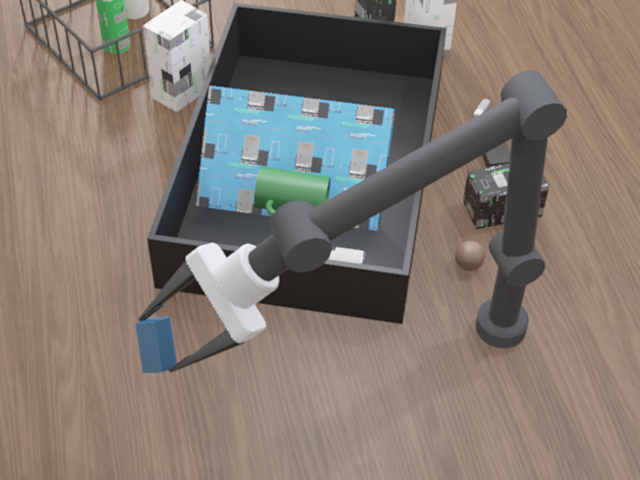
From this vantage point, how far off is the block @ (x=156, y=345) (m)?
1.49 metres
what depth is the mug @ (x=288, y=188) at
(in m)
1.79 metres
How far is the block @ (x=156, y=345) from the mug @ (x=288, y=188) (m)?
0.41 metres
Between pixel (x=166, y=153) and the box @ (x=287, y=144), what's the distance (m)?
0.27 metres
